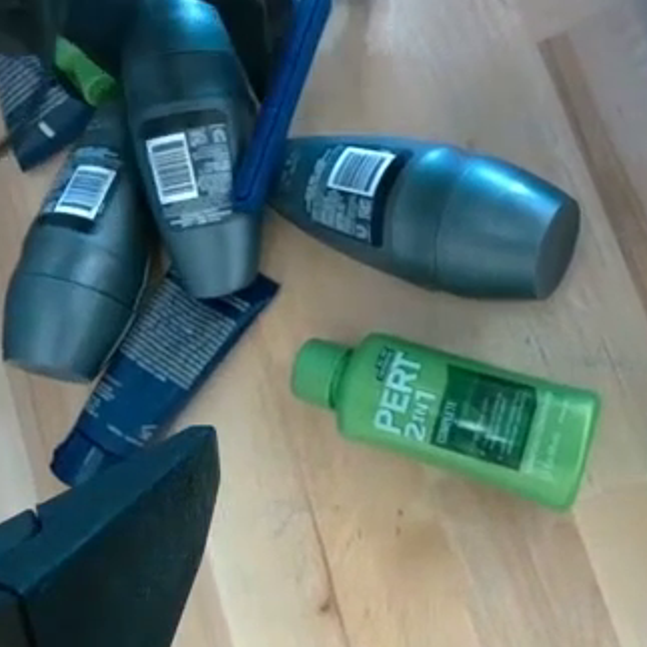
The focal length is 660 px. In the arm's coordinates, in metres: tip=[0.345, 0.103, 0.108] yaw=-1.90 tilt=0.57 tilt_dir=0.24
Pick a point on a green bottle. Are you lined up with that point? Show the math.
Green bottle: at (493, 423)
Where the gripper would land: (524, 444)
Offset right in the picture ≈ -0.009 m
Offset up in the picture ≈ 0.007 m
Picture right, in the arm's axes = (cos(yaw), sin(yaw)) = (cos(-1.90), sin(-1.90)) = (-0.323, -0.946)
Picture up, in the arm's axes = (-sin(yaw), cos(yaw)) = (0.946, -0.323)
Move = offset right × picture right + offset up × picture up = -0.009 × (-0.323, -0.946) + 0.007 × (0.946, -0.323) = (0.010, 0.006) m
Goal = tip + move = (0.345, 0.103) + (0.010, 0.006) = (0.355, 0.109) m
Length of the move = √(0.010² + 0.006²) = 0.012 m
Lined up (within 0.02 m)? 0.012 < 0.02, so yes
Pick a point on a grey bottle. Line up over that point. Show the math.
Grey bottle: at (429, 211)
Where the gripper would land: (524, 444)
Offset right in the picture ≈ -0.024 m
Offset up in the picture ≈ 0.069 m
Picture right, in the arm's axes = (cos(yaw), sin(yaw)) = (cos(-1.90), sin(-1.90)) = (-0.323, -0.946)
Picture up, in the arm's axes = (-sin(yaw), cos(yaw)) = (0.946, -0.323)
Move = offset right × picture right + offset up × picture up = -0.024 × (-0.323, -0.946) + 0.069 × (0.946, -0.323) = (0.073, 0.000) m
Goal = tip + move = (0.345, 0.103) + (0.073, 0.000) = (0.418, 0.103) m
Length of the move = √(0.073² + 0.000²) = 0.073 m
Lined up before the move (within 0.02 m)? 0.073 ≥ 0.02, so no
